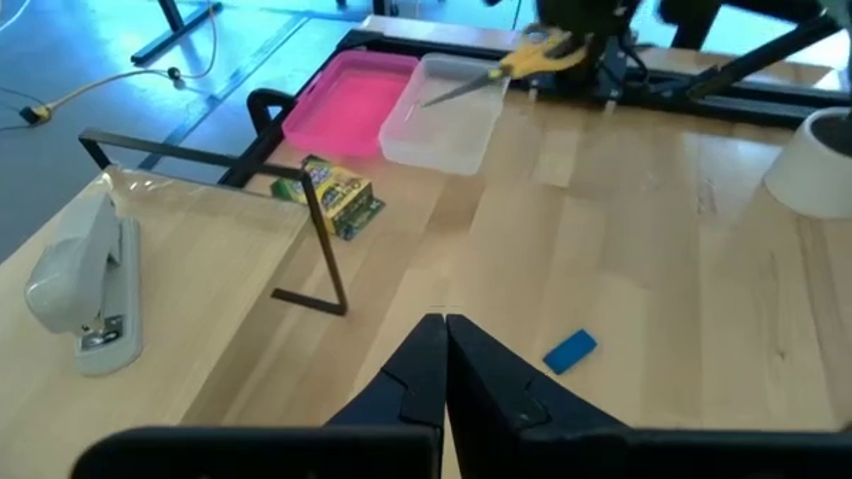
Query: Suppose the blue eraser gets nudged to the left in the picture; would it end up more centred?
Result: yes
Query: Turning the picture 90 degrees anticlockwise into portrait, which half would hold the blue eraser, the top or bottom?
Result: top
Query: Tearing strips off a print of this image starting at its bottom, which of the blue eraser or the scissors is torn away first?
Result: the blue eraser
